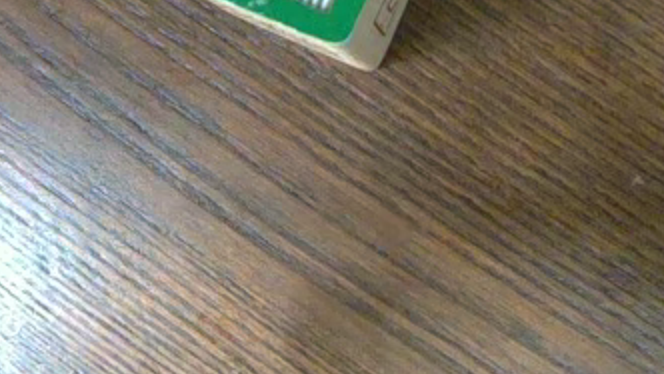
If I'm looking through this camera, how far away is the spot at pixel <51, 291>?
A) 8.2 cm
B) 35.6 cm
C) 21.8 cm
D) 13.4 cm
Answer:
D) 13.4 cm
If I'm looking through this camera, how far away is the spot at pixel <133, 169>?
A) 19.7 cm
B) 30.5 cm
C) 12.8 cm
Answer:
C) 12.8 cm
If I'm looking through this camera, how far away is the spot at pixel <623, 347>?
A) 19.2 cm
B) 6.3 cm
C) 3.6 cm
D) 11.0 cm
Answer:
D) 11.0 cm
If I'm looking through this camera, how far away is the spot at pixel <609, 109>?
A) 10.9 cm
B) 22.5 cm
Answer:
A) 10.9 cm
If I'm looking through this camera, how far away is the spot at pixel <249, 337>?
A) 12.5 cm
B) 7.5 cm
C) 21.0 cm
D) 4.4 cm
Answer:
A) 12.5 cm
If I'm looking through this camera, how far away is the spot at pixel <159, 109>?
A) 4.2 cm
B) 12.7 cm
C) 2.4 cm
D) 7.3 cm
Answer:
B) 12.7 cm
